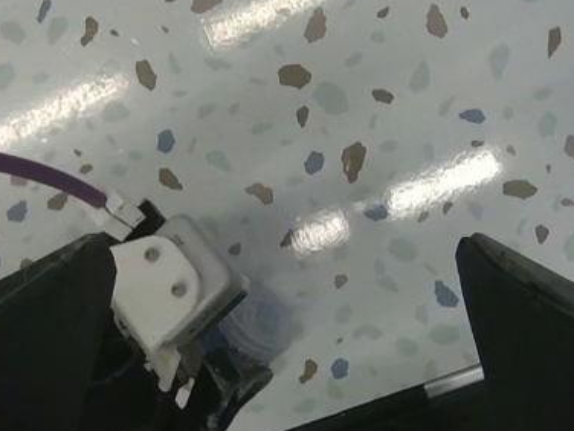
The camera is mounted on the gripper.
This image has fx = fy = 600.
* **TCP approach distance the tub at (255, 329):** 100 mm
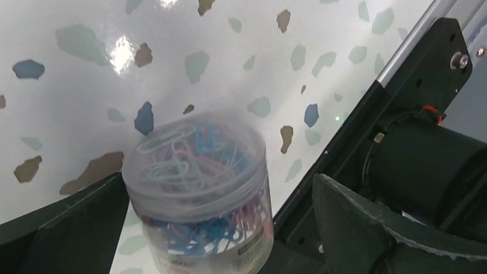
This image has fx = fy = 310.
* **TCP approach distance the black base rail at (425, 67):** 97 mm
